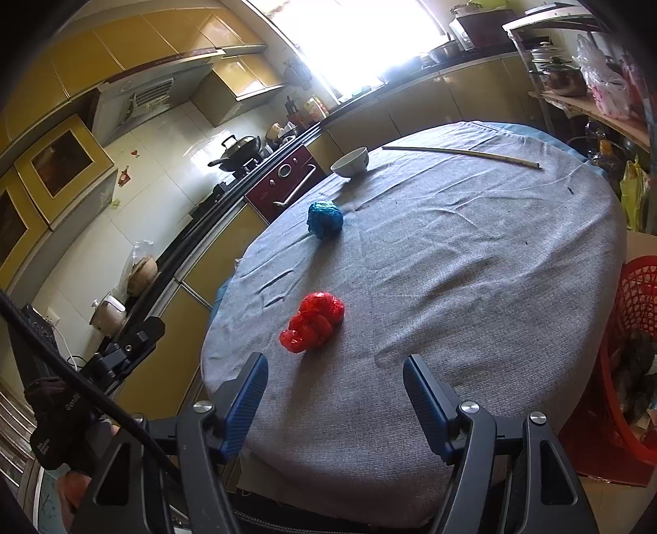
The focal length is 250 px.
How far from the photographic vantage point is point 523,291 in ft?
0.586

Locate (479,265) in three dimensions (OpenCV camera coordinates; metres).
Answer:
(0.153, -0.025, 0.229)

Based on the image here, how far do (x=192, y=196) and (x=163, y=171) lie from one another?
25.4 cm

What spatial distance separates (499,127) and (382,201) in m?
0.364

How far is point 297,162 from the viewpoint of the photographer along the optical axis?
3.810 ft

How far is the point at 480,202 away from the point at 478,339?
0.209 meters

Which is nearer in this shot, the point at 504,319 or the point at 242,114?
the point at 504,319

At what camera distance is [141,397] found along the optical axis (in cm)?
49.5

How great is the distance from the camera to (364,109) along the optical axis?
128.1cm

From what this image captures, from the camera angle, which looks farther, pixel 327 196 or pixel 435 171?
pixel 327 196

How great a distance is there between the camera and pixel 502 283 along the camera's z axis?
19.9 centimetres

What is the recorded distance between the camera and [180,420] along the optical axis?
6.5 cm

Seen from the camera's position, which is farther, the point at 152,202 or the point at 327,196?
the point at 152,202

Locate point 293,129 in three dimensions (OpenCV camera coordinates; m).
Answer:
(-0.301, -1.245, 1.657)

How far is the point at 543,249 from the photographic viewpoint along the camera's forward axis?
185mm

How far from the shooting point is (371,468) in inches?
6.40

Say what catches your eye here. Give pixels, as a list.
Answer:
- red mesh basket [632, 324]

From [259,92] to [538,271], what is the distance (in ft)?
6.556
